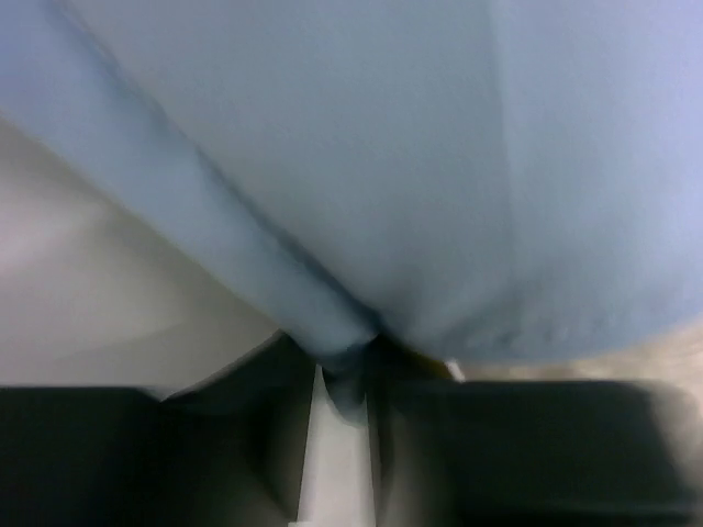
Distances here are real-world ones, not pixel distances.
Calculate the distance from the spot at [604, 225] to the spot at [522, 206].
1.5 cm.
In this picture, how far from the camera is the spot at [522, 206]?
7.4 cm.
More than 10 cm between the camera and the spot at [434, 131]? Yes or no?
No.
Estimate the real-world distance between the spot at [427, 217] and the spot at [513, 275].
2.1 cm.
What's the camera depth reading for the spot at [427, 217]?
7.8 cm.
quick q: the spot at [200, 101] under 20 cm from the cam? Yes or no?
Yes.
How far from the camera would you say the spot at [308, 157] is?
7.5 cm.
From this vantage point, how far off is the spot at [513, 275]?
8.2 cm.
